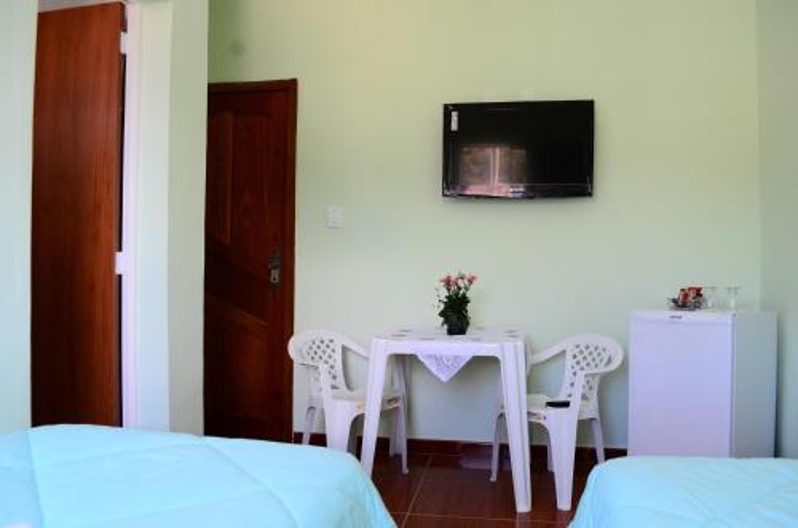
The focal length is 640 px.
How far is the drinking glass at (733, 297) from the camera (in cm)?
309.8
